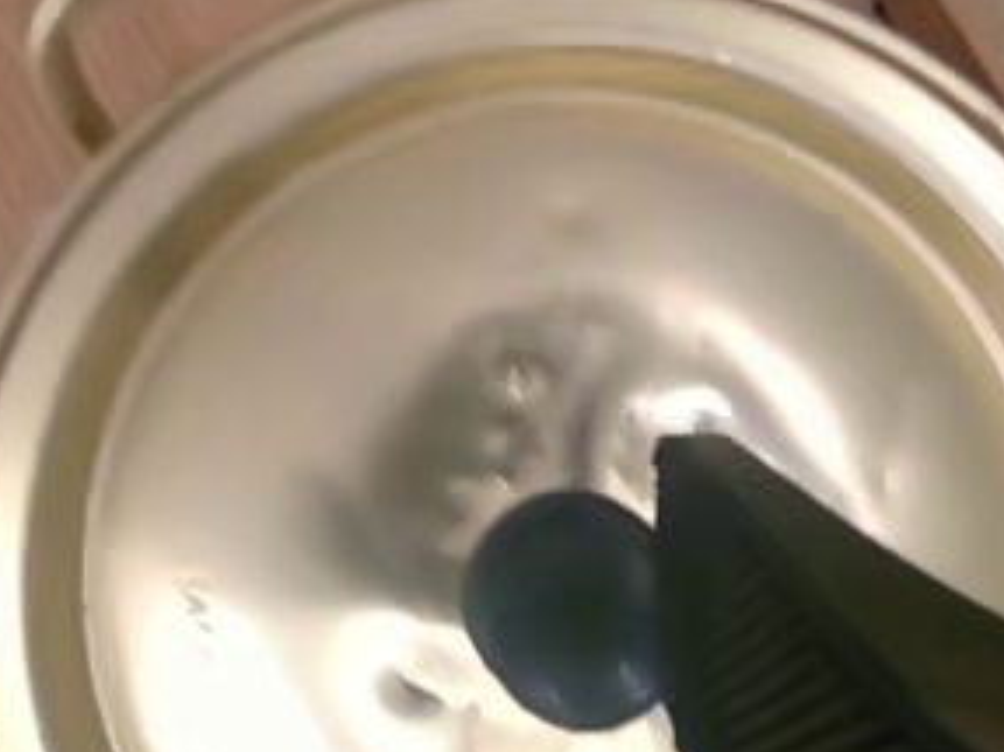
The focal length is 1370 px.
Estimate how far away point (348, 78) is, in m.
0.188
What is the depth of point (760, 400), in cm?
18.1
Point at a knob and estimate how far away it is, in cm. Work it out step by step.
Location: (568, 610)
Edges: (552, 491), (568, 728)
Span in pixels = √((568 - 552)² + (728 - 491)²) = 238 px
Real span ≈ 2.7 cm
Depth = focal length · real span / span in pixels = 1370 · 2.7 / 238 = 15.5 cm
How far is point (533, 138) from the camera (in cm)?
19.1
